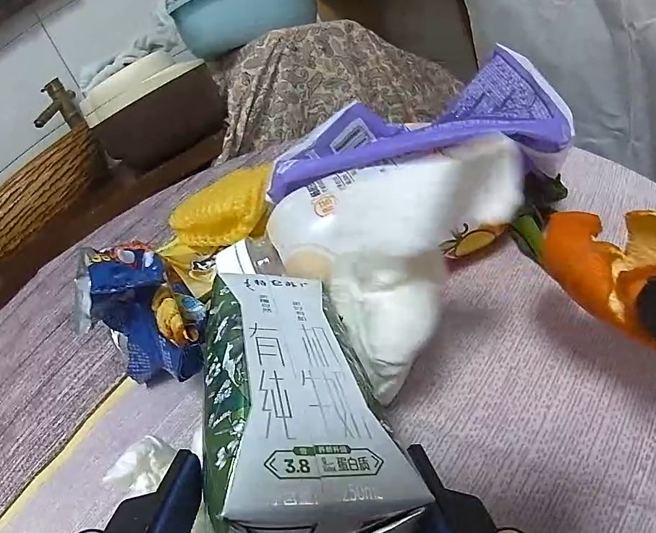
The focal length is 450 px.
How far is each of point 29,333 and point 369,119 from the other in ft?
1.219

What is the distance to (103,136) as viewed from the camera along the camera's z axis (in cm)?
68.0

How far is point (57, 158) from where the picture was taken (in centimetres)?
69.0

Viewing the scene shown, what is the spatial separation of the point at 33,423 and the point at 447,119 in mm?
330

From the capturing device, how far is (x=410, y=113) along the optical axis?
87.2cm

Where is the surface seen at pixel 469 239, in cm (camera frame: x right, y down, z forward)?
(6.6, -1.4, 20.0)

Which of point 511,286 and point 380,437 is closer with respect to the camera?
point 380,437

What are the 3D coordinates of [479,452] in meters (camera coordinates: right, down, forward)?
(0.053, 0.061, 0.135)

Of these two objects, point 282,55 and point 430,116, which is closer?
point 282,55

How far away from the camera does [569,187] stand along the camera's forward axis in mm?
243

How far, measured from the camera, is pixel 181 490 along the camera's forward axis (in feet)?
0.292

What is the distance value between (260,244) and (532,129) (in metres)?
0.132

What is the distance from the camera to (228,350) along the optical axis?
123 mm

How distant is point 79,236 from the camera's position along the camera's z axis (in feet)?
2.239

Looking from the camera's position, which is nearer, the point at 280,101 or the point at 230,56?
the point at 280,101

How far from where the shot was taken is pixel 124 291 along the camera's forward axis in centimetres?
16.7

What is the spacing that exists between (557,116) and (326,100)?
27.03 inches

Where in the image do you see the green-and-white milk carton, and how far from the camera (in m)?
(300, 429), 0.092 m

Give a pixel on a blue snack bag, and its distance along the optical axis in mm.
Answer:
(132, 313), 182 mm
